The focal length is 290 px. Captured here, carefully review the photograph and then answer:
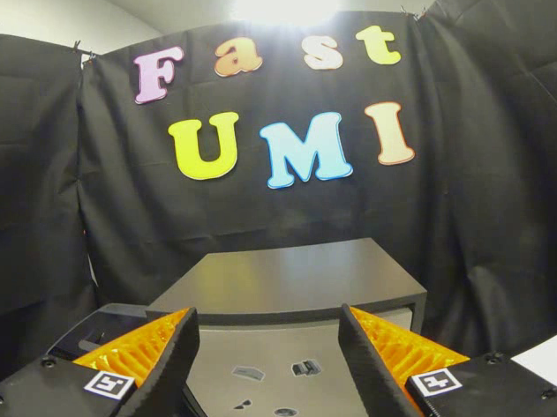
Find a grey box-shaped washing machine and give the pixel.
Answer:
(290, 280)

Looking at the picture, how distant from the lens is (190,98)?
588 mm

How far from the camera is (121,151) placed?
1.972ft

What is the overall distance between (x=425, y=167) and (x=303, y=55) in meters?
0.406

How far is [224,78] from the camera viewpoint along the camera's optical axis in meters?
0.582

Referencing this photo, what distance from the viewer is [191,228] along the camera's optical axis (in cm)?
62.1

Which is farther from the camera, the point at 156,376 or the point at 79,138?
the point at 79,138

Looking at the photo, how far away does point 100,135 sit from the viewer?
0.590 meters

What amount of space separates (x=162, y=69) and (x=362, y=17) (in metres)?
0.521

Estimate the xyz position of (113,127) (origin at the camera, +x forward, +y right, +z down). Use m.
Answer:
(0.594, -0.400, -0.223)

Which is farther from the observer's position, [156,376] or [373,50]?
[373,50]

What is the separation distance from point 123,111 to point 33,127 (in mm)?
237

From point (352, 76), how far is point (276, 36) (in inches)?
8.19

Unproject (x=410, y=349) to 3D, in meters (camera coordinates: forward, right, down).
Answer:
(0.093, 0.052, 0.064)

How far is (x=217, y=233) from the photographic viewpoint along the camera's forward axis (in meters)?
0.623

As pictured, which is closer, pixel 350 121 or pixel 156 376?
pixel 156 376

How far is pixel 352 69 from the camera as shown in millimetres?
576

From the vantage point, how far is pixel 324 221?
0.617 meters
